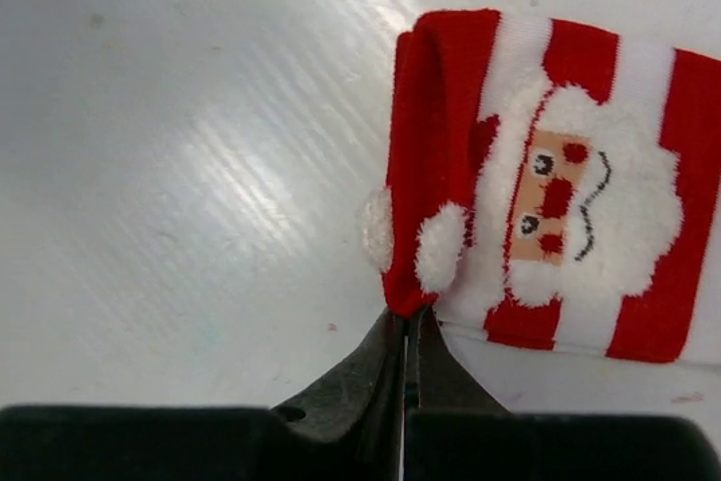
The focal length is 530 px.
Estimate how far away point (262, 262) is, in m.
0.152
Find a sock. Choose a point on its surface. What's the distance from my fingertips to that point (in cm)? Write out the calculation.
Where the fingertips would meet: at (409, 318), depth ≈ 14.9 cm
Sock: at (603, 194), depth ≈ 13.7 cm
Ahead = object depth − fingertip depth = 13.7 − 14.9 = -1.2 cm
Right of the fingertips ≈ 5.1 cm
Down from the fingertips ≈ -3.4 cm
Straight-line distance = √(ahead² + right² + down²) = √((-1.2)² + 5.1² + (-3.4)²) = 6.2 cm
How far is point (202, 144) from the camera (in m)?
0.148
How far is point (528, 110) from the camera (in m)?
0.133
